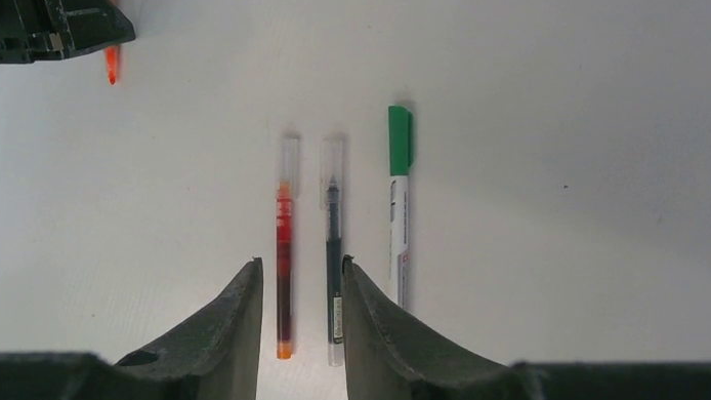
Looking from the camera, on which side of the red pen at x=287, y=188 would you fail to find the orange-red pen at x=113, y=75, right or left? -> Right.
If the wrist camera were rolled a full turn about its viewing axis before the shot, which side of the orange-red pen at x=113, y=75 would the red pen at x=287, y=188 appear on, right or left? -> Right.
